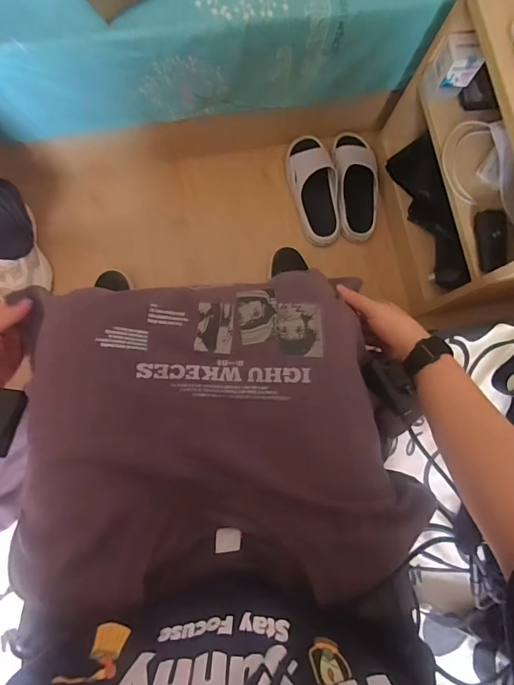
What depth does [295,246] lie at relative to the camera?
99.9 centimetres

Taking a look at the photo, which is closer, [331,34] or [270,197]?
[331,34]

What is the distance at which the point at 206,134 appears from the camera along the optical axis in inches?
40.07

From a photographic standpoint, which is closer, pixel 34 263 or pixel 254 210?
pixel 34 263

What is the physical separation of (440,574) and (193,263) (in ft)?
2.623

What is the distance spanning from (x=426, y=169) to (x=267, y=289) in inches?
29.64

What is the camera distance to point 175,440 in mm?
375

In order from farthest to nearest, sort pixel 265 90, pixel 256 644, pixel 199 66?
pixel 265 90 > pixel 199 66 > pixel 256 644

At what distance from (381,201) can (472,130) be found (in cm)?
27.2

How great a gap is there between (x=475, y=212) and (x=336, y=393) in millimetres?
579

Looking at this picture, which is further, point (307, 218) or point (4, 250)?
point (307, 218)

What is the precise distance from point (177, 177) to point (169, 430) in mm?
800

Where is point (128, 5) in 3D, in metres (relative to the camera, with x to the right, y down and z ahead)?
(-0.209, -0.550, 0.639)

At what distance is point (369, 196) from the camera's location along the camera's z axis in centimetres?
101.2

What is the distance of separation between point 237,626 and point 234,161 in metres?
1.001

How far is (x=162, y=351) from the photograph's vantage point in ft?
1.296

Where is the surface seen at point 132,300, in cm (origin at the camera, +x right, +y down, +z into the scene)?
(-12.5, -4.2, 39.4)

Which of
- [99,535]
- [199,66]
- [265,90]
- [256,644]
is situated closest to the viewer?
[256,644]

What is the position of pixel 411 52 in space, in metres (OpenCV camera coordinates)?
(0.324, -0.609, 0.823)

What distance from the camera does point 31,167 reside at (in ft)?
2.774

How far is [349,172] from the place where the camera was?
3.175 ft

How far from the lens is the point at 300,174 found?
97.6 centimetres

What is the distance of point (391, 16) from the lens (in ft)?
2.376
